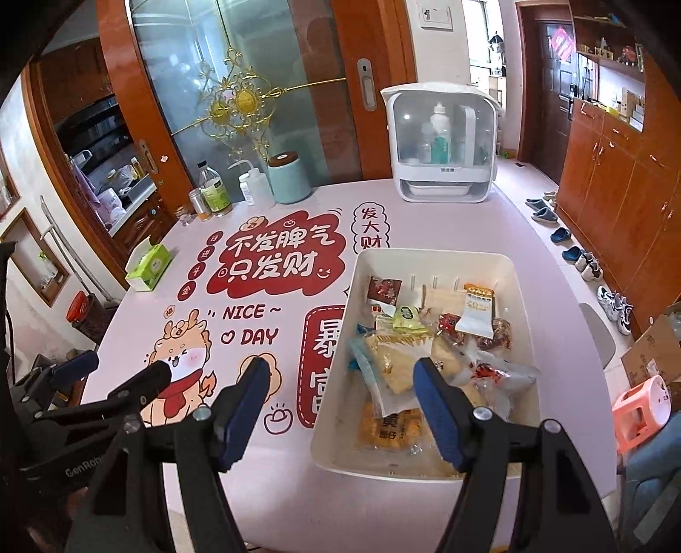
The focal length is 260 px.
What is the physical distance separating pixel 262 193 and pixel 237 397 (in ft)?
2.392

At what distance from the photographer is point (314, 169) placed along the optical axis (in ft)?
2.561

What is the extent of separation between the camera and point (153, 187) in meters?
1.398

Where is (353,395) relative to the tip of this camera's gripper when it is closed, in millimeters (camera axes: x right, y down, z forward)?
(16, 102, 204)

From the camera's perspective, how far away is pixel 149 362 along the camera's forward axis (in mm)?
432

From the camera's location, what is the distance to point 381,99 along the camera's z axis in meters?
0.563

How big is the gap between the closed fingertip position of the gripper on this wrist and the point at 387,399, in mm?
166

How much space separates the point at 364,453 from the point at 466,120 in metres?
0.637

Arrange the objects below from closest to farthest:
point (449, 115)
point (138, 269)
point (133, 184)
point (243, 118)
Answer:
point (449, 115) < point (138, 269) < point (243, 118) < point (133, 184)

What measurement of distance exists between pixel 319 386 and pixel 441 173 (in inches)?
20.30

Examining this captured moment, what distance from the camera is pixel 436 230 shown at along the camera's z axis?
21.20 inches

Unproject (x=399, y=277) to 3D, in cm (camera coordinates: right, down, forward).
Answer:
(9.8, -2.6, 42.8)

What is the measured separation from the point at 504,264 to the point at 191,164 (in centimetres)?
95.6

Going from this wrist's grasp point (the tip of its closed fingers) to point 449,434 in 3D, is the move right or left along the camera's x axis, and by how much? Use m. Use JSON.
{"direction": "right", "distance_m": 0.035}

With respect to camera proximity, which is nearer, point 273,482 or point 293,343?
point 273,482

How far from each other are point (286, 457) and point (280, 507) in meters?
0.076

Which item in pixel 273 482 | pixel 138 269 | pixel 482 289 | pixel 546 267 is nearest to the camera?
pixel 273 482

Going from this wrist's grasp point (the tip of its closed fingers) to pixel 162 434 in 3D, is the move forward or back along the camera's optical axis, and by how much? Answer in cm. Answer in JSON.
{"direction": "back", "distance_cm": 6.5}

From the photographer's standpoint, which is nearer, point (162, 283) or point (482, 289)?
point (482, 289)

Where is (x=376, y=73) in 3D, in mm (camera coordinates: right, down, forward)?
(94, -580, 500)

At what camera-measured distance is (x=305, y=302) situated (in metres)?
0.469

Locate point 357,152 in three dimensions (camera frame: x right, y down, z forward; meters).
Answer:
(0.049, -0.430, 0.711)

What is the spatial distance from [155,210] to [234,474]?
1850 millimetres

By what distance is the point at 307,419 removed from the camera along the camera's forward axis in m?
0.330

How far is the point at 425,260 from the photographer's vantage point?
0.390 metres

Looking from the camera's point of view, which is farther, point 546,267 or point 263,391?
point 546,267

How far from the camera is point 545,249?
446 millimetres
